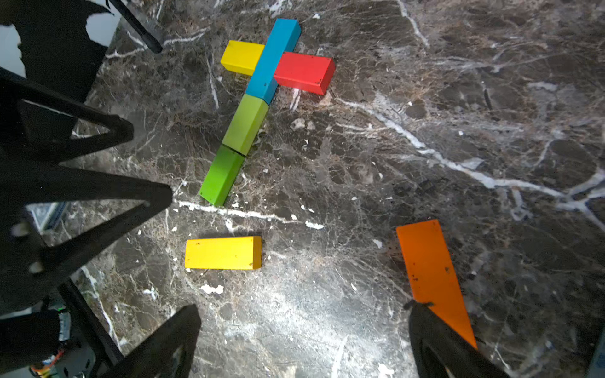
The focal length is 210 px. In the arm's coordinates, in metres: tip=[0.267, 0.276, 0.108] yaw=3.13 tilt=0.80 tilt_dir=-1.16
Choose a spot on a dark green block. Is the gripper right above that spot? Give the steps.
Dark green block: pixel (227, 162)
Going straight down, the gripper lands at: (344, 285)
Error right in the image ≈ -0.122 m
Error up in the image ≈ 0.116 m
Image right, in the arm's axes = (cos(yaw), sin(yaw)) = (cos(3.13), sin(3.13)) = (-1.000, 0.012)
Image up, in the arm's axes = (-sin(yaw), cos(yaw)) = (-0.012, -1.000)
Move = error right × image right + error up × image up = -0.122 × (-1.000, 0.012) + 0.116 × (-0.012, -1.000) = (0.121, -0.117) m
Goal = tip + move = (0.267, 0.276) + (0.121, -0.117) = (0.388, 0.159) m
Length of the move = √(0.121² + (-0.117)²) = 0.168 m
Lined up (within 0.02 m)? 0.168 ≥ 0.02, so no
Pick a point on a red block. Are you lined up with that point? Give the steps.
Red block: pixel (305, 72)
Going straight down, the gripper lands at: (344, 285)
Error right in the image ≈ -0.027 m
Error up in the image ≈ 0.192 m
Image right, in the arm's axes = (cos(yaw), sin(yaw)) = (cos(3.13), sin(3.13)) = (-1.000, 0.012)
Image up, in the arm's axes = (-sin(yaw), cos(yaw)) = (-0.012, -1.000)
Move = error right × image right + error up × image up = -0.027 × (-1.000, 0.012) + 0.192 × (-0.012, -1.000) = (0.025, -0.192) m
Goal = tip + move = (0.267, 0.276) + (0.025, -0.192) = (0.292, 0.084) m
Length of the move = √(0.025² + (-0.192)²) = 0.194 m
Lined up (within 0.02 m)? 0.194 ≥ 0.02, so no
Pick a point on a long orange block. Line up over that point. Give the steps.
Long orange block: pixel (431, 274)
Going straight down, the gripper lands at: (344, 285)
Error right in the image ≈ 0.064 m
Error up in the image ≈ 0.012 m
Image right, in the arm's axes = (cos(yaw), sin(yaw)) = (cos(3.13), sin(3.13)) = (-1.000, 0.012)
Image up, in the arm's axes = (-sin(yaw), cos(yaw)) = (-0.012, -1.000)
Move = error right × image right + error up × image up = 0.064 × (-1.000, 0.012) + 0.012 × (-0.012, -1.000) = (-0.064, -0.011) m
Goal = tip + move = (0.267, 0.276) + (-0.064, -0.011) = (0.203, 0.265) m
Length of the move = √((-0.064)² + (-0.011)²) = 0.065 m
Already lined up (within 0.02 m)? 0.065 ≥ 0.02, so no
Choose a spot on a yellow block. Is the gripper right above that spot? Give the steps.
Yellow block: pixel (225, 252)
Going straight down, the gripper lands at: (344, 285)
Error right in the image ≈ -0.117 m
Error up in the image ≈ 0.024 m
Image right, in the arm's axes = (cos(yaw), sin(yaw)) = (cos(3.13), sin(3.13)) = (-1.000, 0.012)
Image up, in the arm's axes = (-sin(yaw), cos(yaw)) = (-0.012, -1.000)
Move = error right × image right + error up × image up = -0.117 × (-1.000, 0.012) + 0.024 × (-0.012, -1.000) = (0.117, -0.025) m
Goal = tip + move = (0.267, 0.276) + (0.117, -0.025) = (0.384, 0.251) m
Length of the move = √(0.117² + (-0.025)²) = 0.120 m
Lined up (within 0.02 m)? 0.120 ≥ 0.02, so no
